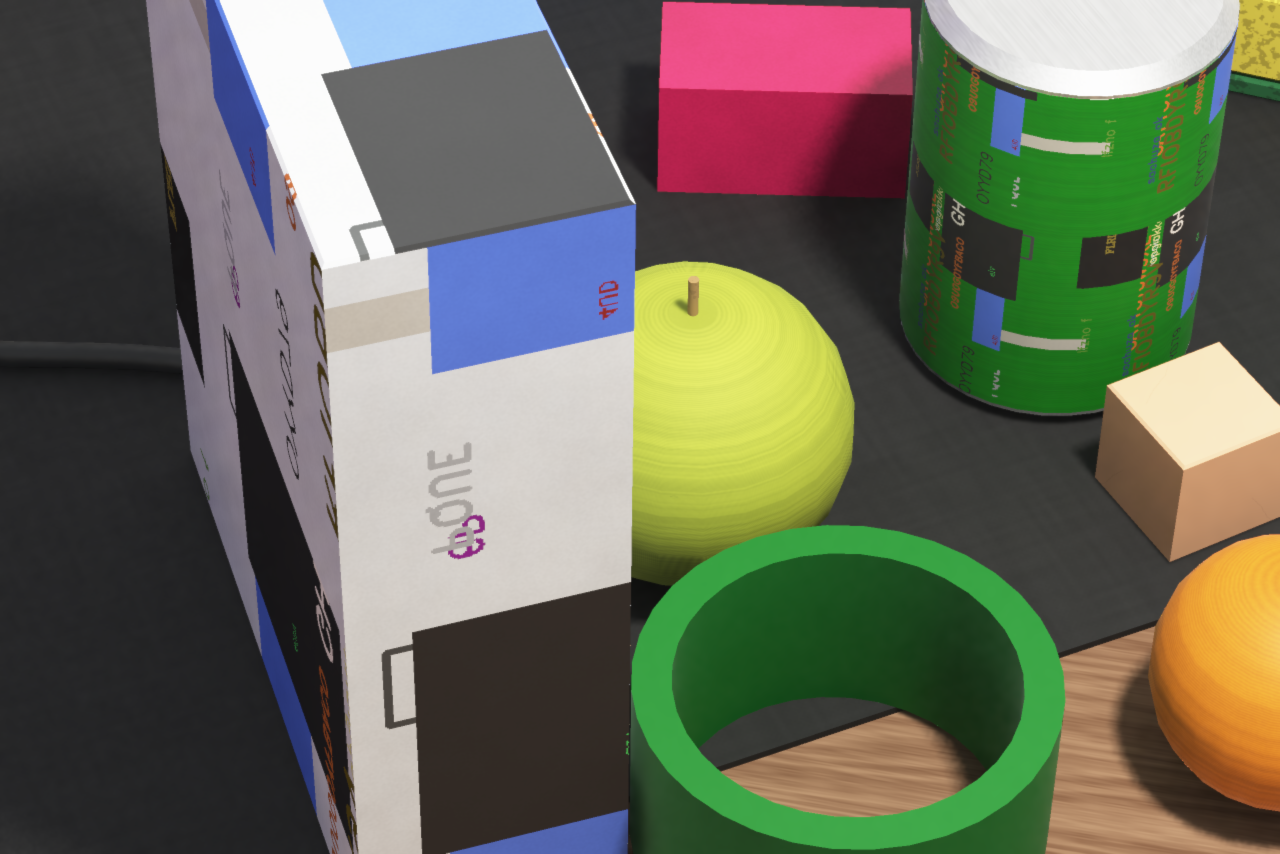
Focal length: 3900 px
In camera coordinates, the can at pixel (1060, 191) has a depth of 91 cm.
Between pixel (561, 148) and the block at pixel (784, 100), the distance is 28 cm.
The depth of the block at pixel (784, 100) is 100 cm.
